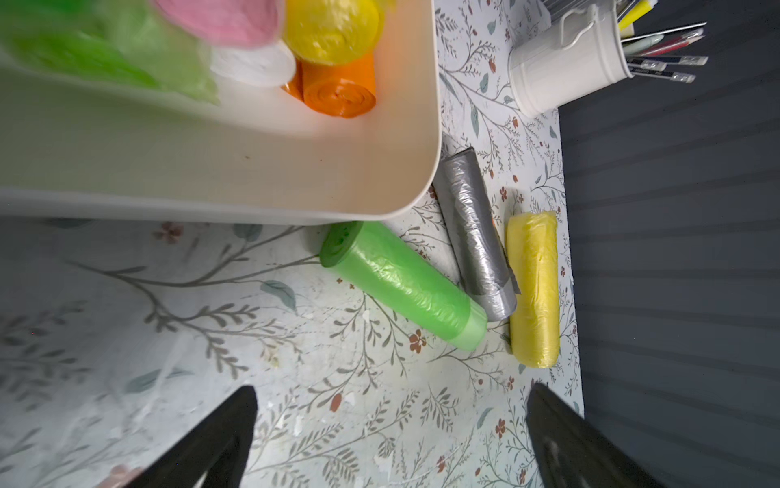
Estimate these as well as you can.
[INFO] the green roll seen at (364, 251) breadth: 4 centimeters.
